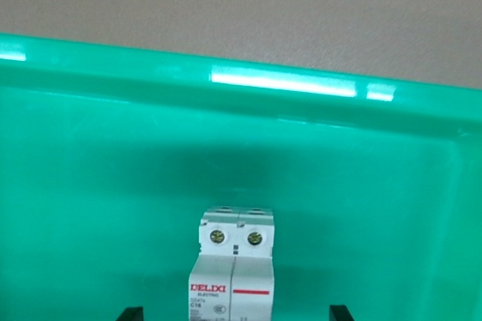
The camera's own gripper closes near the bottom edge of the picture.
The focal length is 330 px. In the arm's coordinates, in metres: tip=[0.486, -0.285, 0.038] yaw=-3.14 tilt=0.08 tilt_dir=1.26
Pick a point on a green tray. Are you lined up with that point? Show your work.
Green tray: pixel (86, 201)
Where the gripper would land: (236, 313)
Error right in the picture: about -0.093 m
Error up in the picture: about 0.048 m
Picture right, in the arm's axes = (cos(yaw), sin(yaw)) = (cos(-3.14), sin(-3.14)) = (-1.000, -0.002)
Picture up, in the arm's axes = (-sin(yaw), cos(yaw)) = (0.002, -1.000)
Move = error right * picture right + error up * picture up = -0.093 * (-1.000, -0.002) + 0.048 * (0.002, -1.000) = (0.093, -0.048) m
New position = tip + move = (0.486, -0.285) + (0.093, -0.048) = (0.579, -0.333) m
Length of the move = sqrt(0.093^2 + (-0.048)^2) = 0.105 m
Lined up (within 0.02 m)? 0.105 >= 0.02, so no
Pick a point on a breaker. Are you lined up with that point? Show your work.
Breaker: pixel (232, 295)
Where the gripper would land: (236, 313)
Error right in the picture: about 0.000 m
Error up in the picture: about 0.019 m
Picture right, in the arm's axes = (cos(yaw), sin(yaw)) = (cos(-3.14), sin(-3.14)) = (-1.000, -0.002)
Picture up, in the arm's axes = (-sin(yaw), cos(yaw)) = (0.002, -1.000)
Move = error right * picture right + error up * picture up = 0.000 * (-1.000, -0.002) + 0.019 * (0.002, -1.000) = (0.000, -0.019) m
New position = tip + move = (0.486, -0.285) + (0.000, -0.019) = (0.486, -0.304) m
Length of the move = sqrt(0.000^2 + (-0.019)^2) = 0.019 m
Lined up (within 0.02 m)? 0.019 < 0.02, so yes
